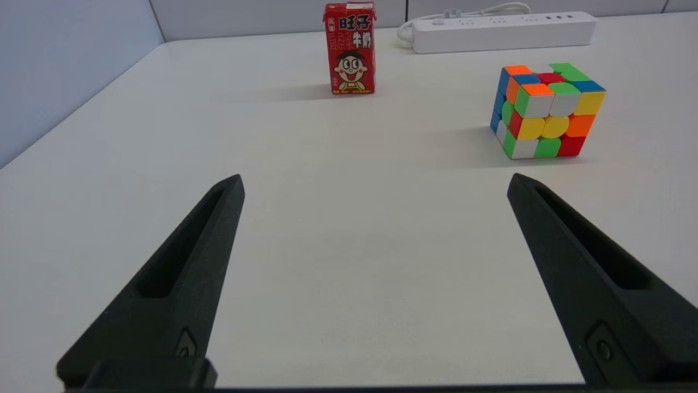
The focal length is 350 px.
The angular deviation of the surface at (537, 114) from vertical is 2 degrees.
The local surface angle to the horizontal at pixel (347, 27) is 89 degrees.
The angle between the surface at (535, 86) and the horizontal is 1 degree.
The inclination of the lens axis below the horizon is 41 degrees.
